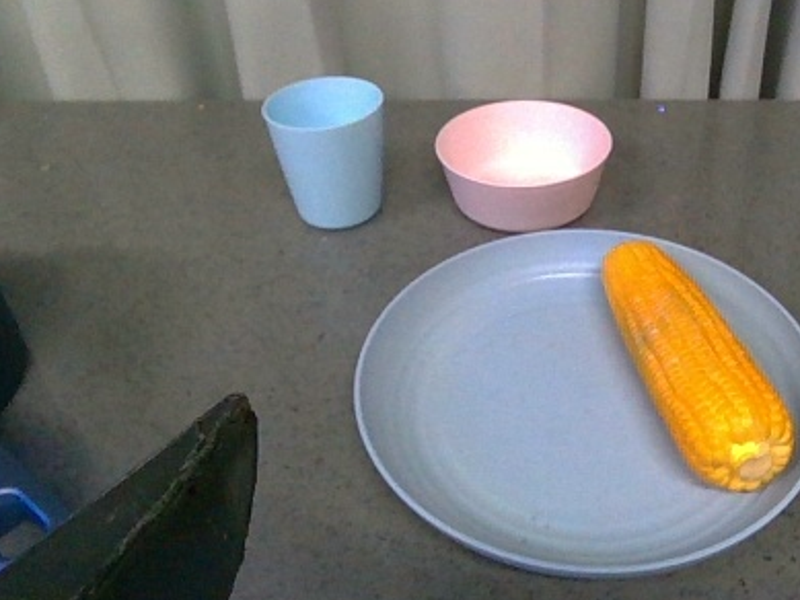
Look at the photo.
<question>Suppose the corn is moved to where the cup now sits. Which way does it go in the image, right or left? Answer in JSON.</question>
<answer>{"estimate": "left"}</answer>
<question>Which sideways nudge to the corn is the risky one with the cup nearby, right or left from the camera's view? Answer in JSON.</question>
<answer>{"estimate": "left"}</answer>
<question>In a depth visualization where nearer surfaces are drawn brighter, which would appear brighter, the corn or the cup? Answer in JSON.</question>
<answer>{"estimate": "the corn"}</answer>
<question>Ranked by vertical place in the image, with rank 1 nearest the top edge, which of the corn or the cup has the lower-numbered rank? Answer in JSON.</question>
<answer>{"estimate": "the cup"}</answer>
